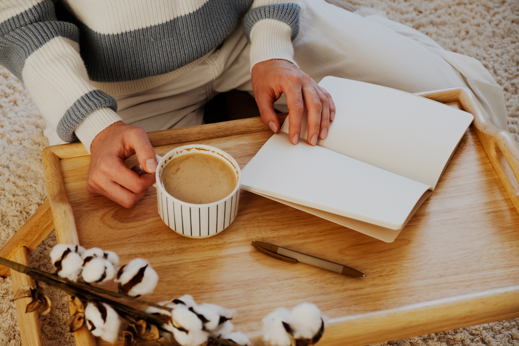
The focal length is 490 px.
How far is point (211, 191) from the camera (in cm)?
53.8
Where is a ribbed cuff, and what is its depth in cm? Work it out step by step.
Position in the image: (271, 42)
Endpoints: (250, 43), (291, 40)
Size in the image = √((291 − 250)² + (43 − 40)²) = 41 px
True size ≈ 6.4 cm
Depth = focal length × true size ÷ size in the image = 490 × 6.4 ÷ 41 = 76.5 cm
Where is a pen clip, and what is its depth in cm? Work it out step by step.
Position in the image: (275, 255)
Endpoints: (255, 247), (296, 262)
Size in the image = √((296 − 255)² + (262 − 247)²) = 44 px
True size ≈ 5.0 cm
Depth = focal length × true size ÷ size in the image = 490 × 5.0 ÷ 44 = 55.7 cm
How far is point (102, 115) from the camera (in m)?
0.628
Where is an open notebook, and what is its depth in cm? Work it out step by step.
Position in the image: (363, 158)
Endpoints: (244, 188), (472, 120)
Size in the image = √((472 − 244)² + (188 − 120)²) = 238 px
True size ≈ 29.9 cm
Depth = focal length × true size ÷ size in the image = 490 × 29.9 ÷ 238 = 61.6 cm
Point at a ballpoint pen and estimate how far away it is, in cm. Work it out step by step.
Position in the image: (303, 259)
Endpoints: (251, 244), (365, 275)
Size in the image = √((365 − 251)² + (275 − 244)²) = 118 px
True size ≈ 13.1 cm
Depth = focal length × true size ÷ size in the image = 490 × 13.1 ÷ 118 = 54.4 cm
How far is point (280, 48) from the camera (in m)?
0.770
